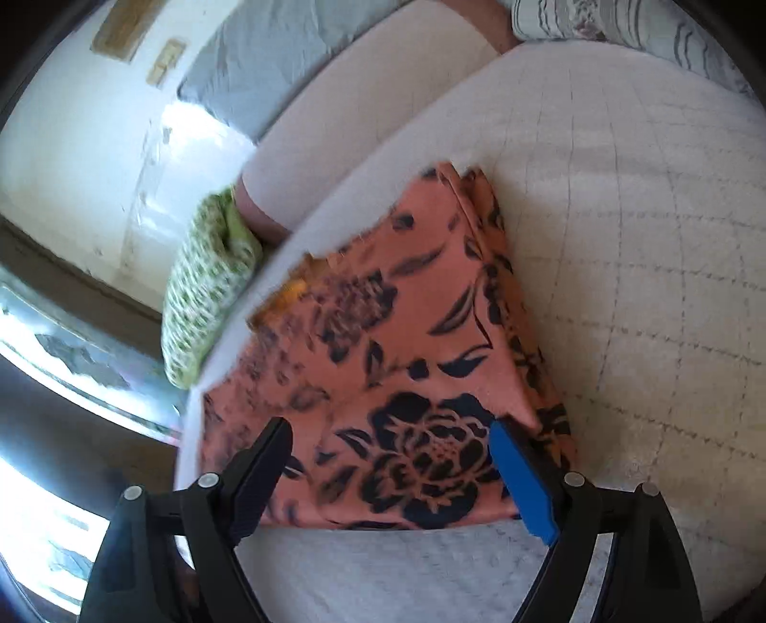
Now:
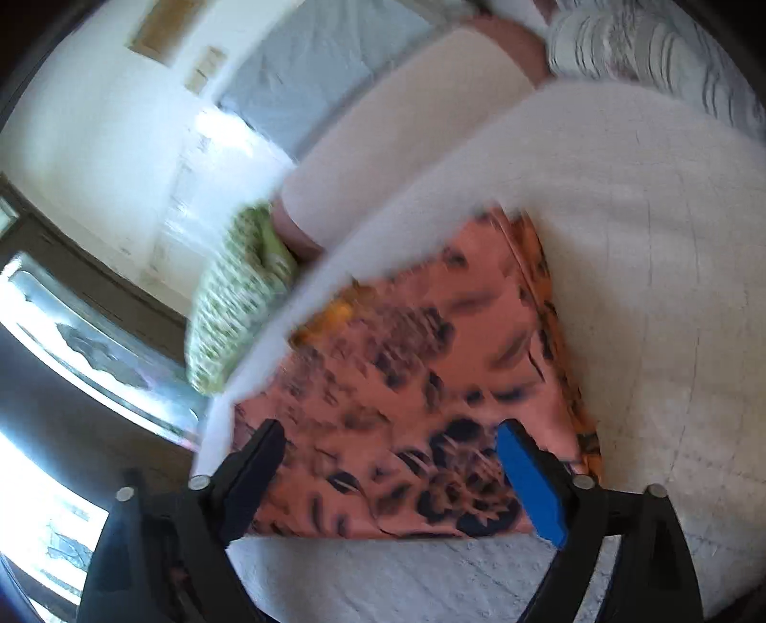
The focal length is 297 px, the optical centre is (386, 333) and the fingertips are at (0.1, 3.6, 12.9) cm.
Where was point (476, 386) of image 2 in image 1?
[419, 355]
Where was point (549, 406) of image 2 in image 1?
[499, 374]
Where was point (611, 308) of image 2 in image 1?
[576, 261]
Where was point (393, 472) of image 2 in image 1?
[336, 454]
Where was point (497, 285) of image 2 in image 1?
[443, 242]
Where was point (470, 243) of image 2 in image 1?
[417, 201]
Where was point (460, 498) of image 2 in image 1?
[408, 482]
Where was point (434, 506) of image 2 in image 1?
[380, 492]
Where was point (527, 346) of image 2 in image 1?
[472, 305]
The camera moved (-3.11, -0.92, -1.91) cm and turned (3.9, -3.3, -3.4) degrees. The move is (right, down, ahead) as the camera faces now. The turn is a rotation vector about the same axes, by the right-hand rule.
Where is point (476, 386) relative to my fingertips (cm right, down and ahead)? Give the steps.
In image 1: (419, 355)
Lens distortion: too large to triangulate
Depth by eye ≈ 17.6 cm
Right of the camera ≈ 5.5 cm
Down from the camera ≈ 3.3 cm
From the fingertips = (right, down, depth) - fingertips = (5.5, 3.3, 17.6) - (0.1, 3.6, 12.9) = (5.4, -0.3, 4.7) cm
Would closing now pinch that exact spot? no
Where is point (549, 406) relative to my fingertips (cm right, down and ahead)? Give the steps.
In image 1: (499, 374)
Lens distortion: too large to triangulate
Depth by eye ≈ 12.8 cm
Right of the camera ≈ 8.1 cm
Down from the camera ≈ 3.6 cm
From the fingertips = (right, down, depth) - fingertips = (8.1, 3.6, 12.8) - (0.1, 3.6, 12.9) = (8.0, 0.0, -0.1) cm
Would closing now pinch that exact spot? no
